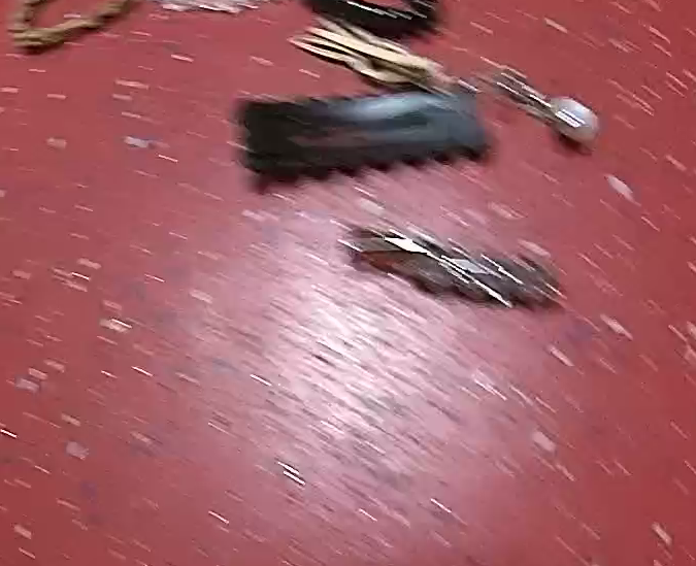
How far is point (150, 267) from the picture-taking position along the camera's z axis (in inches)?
7.60

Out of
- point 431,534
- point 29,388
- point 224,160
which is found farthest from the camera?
point 224,160

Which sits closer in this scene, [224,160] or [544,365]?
[544,365]

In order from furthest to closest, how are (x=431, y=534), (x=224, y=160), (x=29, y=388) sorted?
(x=224, y=160)
(x=29, y=388)
(x=431, y=534)

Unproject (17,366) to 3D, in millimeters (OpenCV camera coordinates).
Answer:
(-106, 24, 183)

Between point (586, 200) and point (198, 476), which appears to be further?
point (586, 200)

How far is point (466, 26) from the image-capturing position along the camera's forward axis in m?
0.225

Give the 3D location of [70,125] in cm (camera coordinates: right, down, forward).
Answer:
(-9.8, -6.4, 22.0)

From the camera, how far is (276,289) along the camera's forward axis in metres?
0.187

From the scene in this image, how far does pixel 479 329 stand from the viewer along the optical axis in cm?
18.0

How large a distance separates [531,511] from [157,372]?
114 millimetres

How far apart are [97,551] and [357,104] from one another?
0.161 meters

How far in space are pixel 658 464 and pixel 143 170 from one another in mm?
185

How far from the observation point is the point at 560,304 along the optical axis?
0.182m

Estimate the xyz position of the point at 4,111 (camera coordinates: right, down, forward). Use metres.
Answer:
(-0.131, -0.078, 0.228)

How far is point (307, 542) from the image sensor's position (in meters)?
0.159

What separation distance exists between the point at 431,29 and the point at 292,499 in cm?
17.3

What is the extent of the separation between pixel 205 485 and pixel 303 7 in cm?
18.0

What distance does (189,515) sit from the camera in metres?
0.162

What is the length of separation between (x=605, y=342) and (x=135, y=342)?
141 mm

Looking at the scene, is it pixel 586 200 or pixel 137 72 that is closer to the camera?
pixel 586 200

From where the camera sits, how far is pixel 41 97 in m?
0.228

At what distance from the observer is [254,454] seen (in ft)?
0.553
